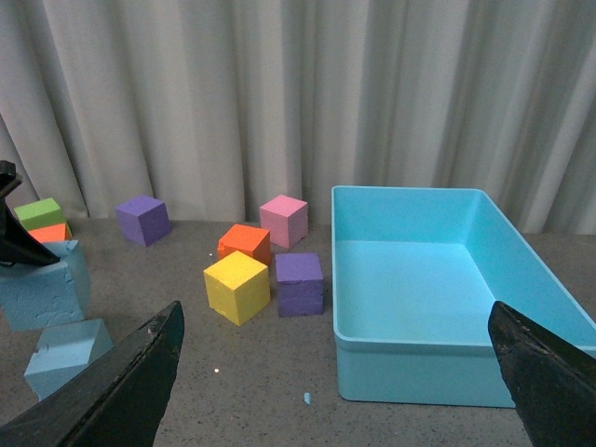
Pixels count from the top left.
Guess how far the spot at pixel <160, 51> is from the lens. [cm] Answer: I'd say 58.1 centimetres.
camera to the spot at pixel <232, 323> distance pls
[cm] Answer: Maybe 47.9 centimetres.
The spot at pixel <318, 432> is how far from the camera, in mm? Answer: Close to 354 millimetres.
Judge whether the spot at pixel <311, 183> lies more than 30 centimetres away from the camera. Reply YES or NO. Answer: YES
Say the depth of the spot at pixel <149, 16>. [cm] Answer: It's about 56.1 centimetres away.
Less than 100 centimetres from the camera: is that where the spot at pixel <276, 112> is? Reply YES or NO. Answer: YES
